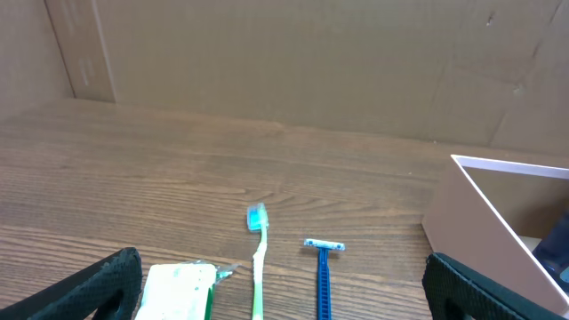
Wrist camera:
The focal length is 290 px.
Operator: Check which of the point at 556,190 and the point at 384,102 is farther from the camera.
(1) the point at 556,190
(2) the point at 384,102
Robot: (2)
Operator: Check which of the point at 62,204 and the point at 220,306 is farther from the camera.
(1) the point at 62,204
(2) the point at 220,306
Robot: (1)
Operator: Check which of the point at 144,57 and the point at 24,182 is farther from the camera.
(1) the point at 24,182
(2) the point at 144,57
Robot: (2)
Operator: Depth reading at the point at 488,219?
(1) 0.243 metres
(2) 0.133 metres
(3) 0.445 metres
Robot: (1)
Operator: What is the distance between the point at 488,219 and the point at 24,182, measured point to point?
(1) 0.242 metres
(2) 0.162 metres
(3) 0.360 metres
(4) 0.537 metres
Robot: (4)
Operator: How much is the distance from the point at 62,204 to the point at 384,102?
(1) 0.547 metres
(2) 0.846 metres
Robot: (1)
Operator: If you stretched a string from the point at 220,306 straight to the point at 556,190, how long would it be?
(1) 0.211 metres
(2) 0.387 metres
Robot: (2)
